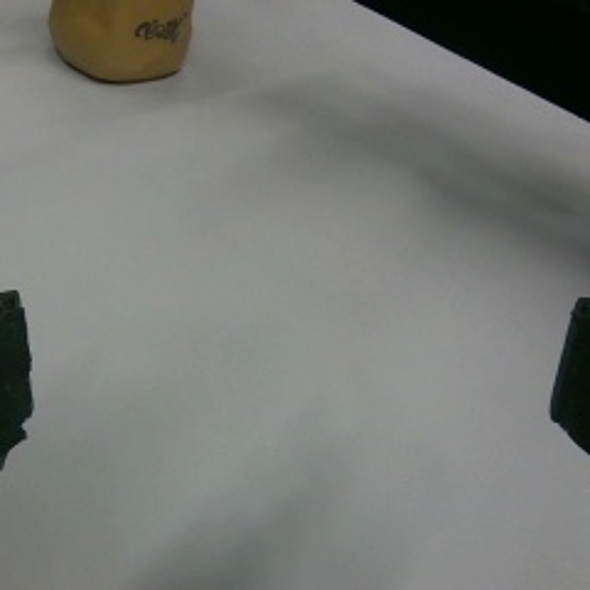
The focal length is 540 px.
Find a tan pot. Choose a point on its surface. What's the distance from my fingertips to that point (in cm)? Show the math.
Where the fingertips would meet: at (286, 330), depth ≈ 11.4 cm
Tan pot: at (119, 38), depth ≈ 29.3 cm
Forward = object depth − fingertip depth = 29.3 − 11.4 = 17.9 cm
Right of the fingertips ≈ -7.7 cm
Down from the fingertips ≈ -15.0 cm
Total distance = √(forward² + right² + down²) = √(17.9² + (-7.7)² + (-15.0)²) = 24.6 cm
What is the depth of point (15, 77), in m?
0.293
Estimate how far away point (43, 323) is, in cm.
18.6
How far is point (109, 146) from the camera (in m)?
0.270
